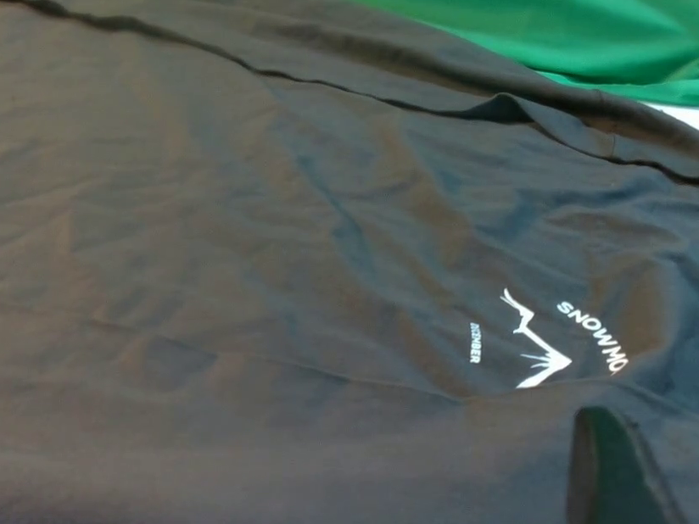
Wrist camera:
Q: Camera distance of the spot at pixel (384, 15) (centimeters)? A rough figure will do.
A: approx. 61 centimeters
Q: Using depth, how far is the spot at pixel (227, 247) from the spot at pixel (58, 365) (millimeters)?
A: approx. 102 millimeters
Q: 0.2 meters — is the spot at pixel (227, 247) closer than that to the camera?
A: no
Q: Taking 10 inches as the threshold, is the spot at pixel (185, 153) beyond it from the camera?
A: yes
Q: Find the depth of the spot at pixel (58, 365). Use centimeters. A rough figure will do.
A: approx. 32 centimeters
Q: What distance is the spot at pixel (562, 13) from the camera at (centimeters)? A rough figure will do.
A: approx. 60 centimeters
